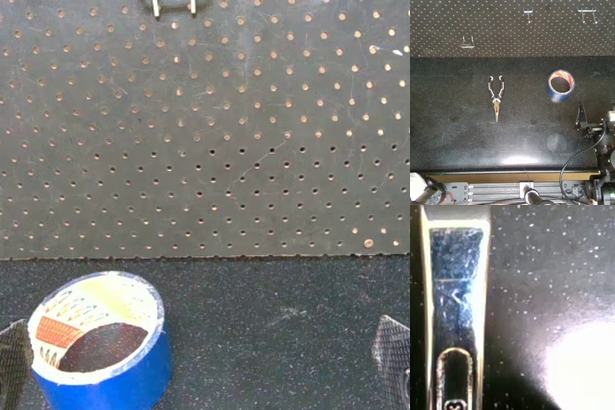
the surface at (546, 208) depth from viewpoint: 4.0 in
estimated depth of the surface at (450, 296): 3.5 in
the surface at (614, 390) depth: 4.2 in
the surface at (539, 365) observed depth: 4.1 in
